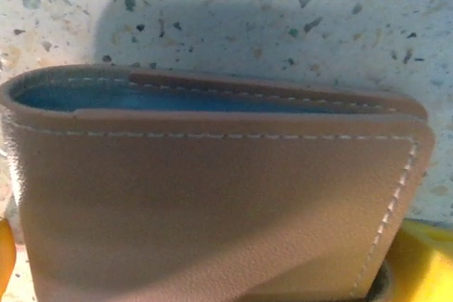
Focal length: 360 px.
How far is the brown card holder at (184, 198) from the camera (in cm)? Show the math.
True size ≈ 7.1 cm
Edges: (15, 194), (414, 194)
Size in the image = 414 − 15 = 399 px
Depth = focal length × true size ÷ size in the image = 360 × 7.1 ÷ 399 = 6.4 cm
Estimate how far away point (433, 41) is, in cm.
6.9
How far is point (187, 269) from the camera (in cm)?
7.2
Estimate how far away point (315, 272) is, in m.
0.07
